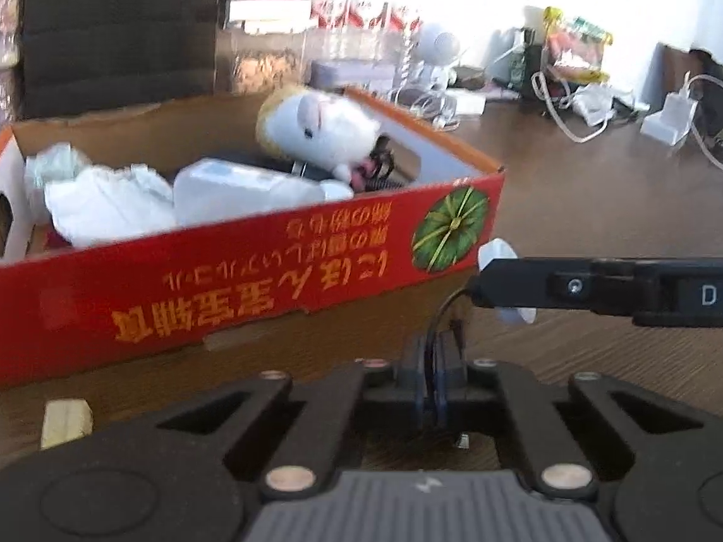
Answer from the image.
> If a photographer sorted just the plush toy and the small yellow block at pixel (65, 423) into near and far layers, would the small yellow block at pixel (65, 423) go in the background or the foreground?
the foreground
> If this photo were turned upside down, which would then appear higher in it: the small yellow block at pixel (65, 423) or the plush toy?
the small yellow block
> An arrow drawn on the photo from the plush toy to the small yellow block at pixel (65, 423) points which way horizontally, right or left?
left
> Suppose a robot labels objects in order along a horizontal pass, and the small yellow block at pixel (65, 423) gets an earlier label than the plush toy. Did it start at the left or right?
left
